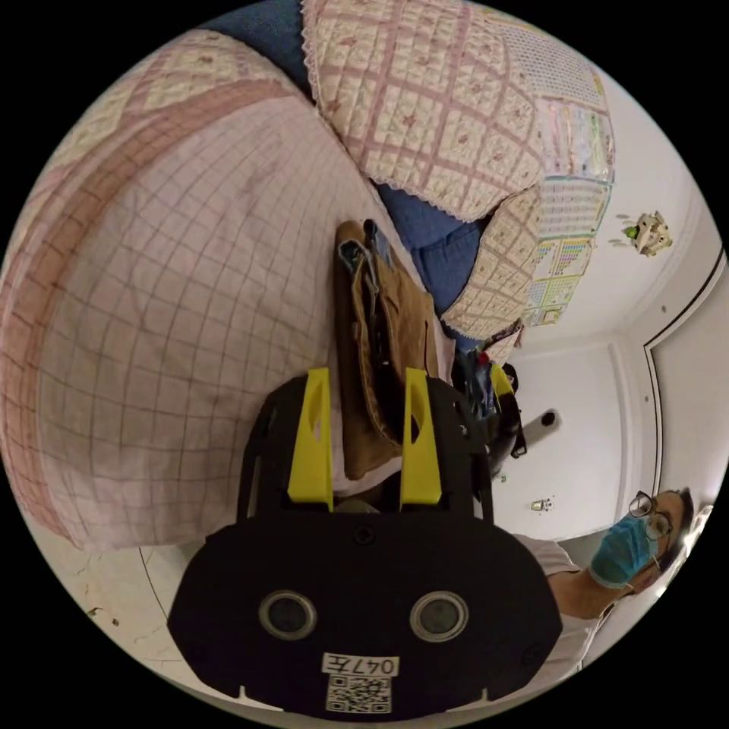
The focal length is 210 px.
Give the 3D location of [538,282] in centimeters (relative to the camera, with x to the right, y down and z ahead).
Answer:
(210.1, -107.0, 195.2)

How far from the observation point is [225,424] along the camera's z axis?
17.5 centimetres

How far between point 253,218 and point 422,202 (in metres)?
0.784

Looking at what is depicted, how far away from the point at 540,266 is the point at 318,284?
2.623 m

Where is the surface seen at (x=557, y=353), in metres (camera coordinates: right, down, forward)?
(3.632, -0.333, 3.058)

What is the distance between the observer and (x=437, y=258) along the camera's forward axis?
3.527ft

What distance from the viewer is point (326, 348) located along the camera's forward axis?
0.321 metres

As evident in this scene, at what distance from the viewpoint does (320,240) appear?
32.8 cm

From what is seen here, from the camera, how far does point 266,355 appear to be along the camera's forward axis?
224 mm

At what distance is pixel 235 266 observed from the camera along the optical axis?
0.619 feet

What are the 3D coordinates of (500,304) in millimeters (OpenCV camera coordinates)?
(1102, -545, 1491)

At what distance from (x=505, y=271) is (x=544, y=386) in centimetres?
326.7

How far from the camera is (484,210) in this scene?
811mm

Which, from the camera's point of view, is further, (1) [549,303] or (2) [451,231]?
(1) [549,303]

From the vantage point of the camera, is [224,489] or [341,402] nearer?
[224,489]

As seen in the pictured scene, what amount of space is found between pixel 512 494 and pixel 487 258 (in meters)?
4.234

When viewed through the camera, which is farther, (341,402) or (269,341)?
(341,402)

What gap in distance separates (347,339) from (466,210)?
0.965 meters

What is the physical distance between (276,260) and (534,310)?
3.457 metres

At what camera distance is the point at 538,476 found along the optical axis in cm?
289.3

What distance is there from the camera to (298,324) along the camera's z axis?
0.273 meters

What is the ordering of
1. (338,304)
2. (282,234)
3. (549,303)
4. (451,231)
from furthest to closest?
(549,303)
(451,231)
(338,304)
(282,234)

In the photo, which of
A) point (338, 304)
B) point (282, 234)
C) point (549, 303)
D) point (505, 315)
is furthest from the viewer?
point (549, 303)
